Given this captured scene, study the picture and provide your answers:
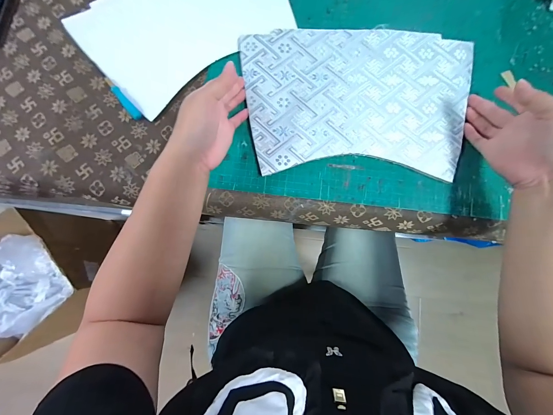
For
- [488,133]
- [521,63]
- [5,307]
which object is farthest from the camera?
[5,307]

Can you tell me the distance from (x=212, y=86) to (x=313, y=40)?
0.675ft

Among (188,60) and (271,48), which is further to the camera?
(188,60)

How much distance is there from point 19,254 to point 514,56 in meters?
1.26

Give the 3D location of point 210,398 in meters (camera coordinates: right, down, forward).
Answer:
(-0.051, 0.146, 0.192)

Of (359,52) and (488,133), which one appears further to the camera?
(359,52)

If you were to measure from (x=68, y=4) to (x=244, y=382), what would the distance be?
1.896 feet

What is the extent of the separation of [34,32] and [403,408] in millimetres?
648

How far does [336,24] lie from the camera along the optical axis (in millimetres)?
387

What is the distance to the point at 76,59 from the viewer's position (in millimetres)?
378

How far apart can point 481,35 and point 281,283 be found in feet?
1.71

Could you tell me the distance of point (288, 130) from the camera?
1.169 ft

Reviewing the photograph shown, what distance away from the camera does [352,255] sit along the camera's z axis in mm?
485

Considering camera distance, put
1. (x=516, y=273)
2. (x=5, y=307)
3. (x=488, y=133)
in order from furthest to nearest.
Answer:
(x=5, y=307) → (x=488, y=133) → (x=516, y=273)

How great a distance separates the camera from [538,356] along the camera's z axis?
26.5cm

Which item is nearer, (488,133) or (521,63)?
(488,133)

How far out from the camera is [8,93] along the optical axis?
1.223 ft

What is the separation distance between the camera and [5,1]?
391 mm

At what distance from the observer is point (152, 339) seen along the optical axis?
0.940 feet

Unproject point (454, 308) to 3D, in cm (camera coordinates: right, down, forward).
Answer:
(74.6, 42.4, 105.2)

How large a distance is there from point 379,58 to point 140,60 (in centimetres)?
36.4

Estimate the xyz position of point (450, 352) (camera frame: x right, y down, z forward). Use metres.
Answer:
(0.748, 0.621, 1.081)

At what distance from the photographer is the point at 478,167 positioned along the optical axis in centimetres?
35.1
